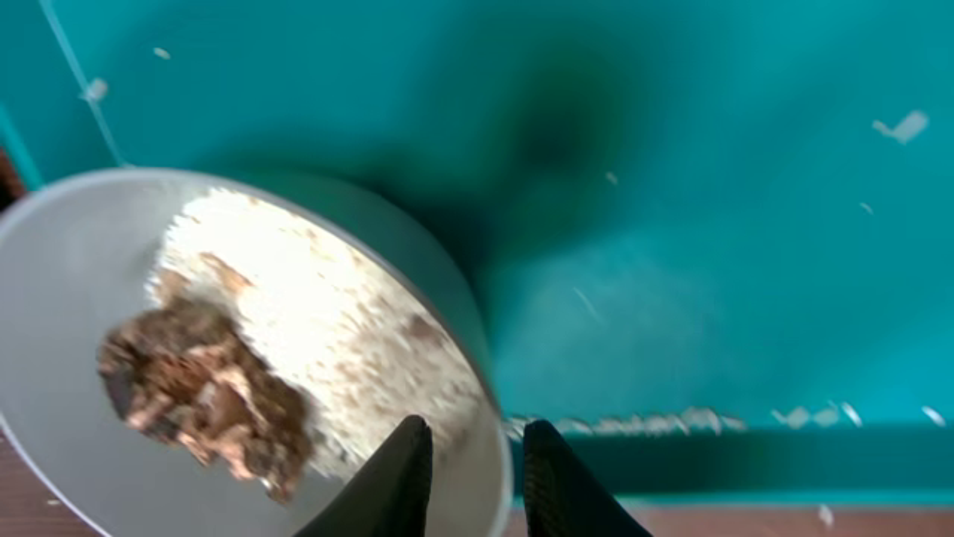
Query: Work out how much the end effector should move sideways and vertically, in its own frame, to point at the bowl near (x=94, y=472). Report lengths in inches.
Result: 3.7 left / 1.0 down
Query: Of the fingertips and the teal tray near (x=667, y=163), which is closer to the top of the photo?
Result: the teal tray near (x=667, y=163)
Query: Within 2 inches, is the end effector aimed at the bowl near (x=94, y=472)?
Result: no
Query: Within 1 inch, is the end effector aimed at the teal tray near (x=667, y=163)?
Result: no
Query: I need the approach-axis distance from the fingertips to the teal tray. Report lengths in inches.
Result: 1.6
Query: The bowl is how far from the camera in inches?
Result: 4.7
